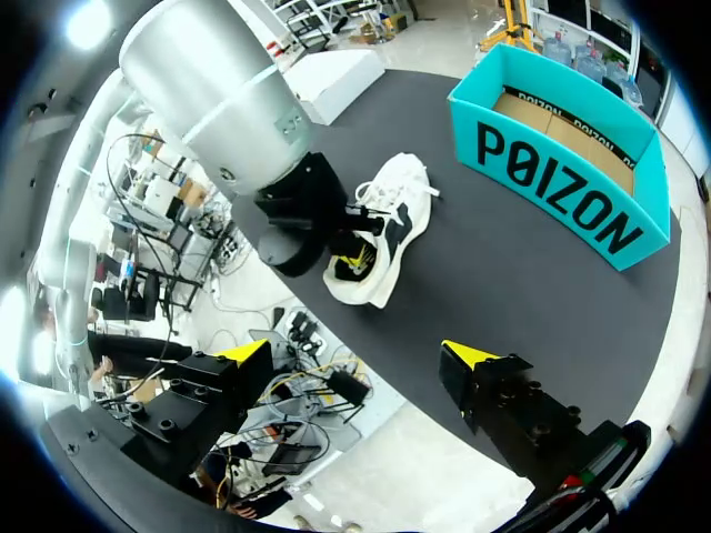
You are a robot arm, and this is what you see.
The camera depth at point (391, 118) is 0.505 m.
Ranking point (301, 389) and point (370, 171) by depth, the farther comes out as point (301, 389).
Point (407, 282) sits 0.389 m from the camera.
Point (354, 462) lies at roughly 0.956 m from the camera.
Point (287, 160) lies at roughly 0.162 m from the camera.
The distance between the lens and point (282, 164) is 0.162 m.
